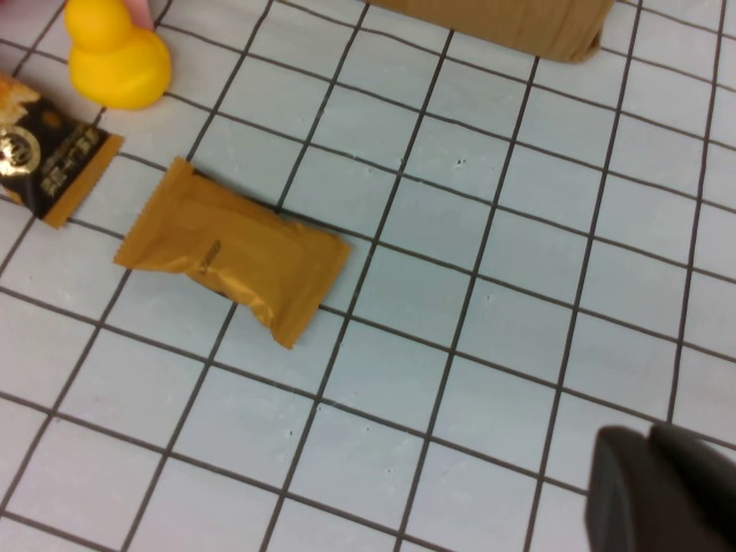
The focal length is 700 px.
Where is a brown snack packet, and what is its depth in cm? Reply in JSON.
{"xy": [200, 230], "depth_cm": 29.5}
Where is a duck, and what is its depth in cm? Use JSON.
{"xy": [119, 58], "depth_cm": 32.2}
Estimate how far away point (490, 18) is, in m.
0.364
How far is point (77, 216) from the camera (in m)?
0.314
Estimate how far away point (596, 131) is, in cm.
36.4
